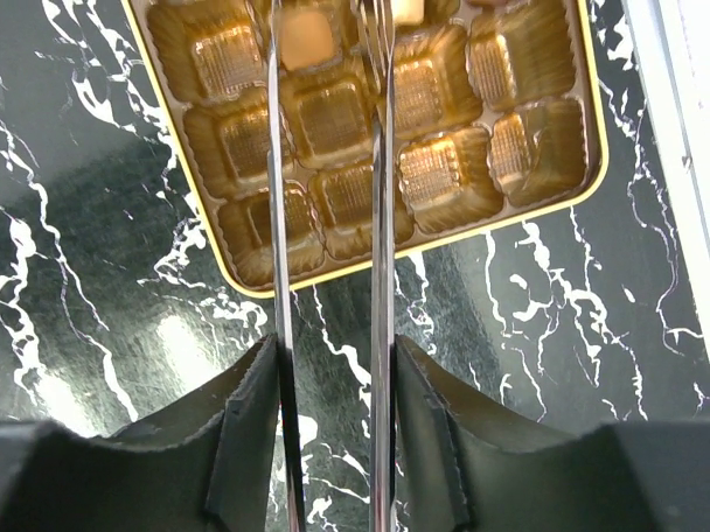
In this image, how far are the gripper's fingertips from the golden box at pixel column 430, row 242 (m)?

Approximately 0.084 m.

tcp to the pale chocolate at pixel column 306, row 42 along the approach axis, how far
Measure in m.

Approximately 0.150 m.

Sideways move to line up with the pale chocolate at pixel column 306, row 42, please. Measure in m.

0.014 m left.

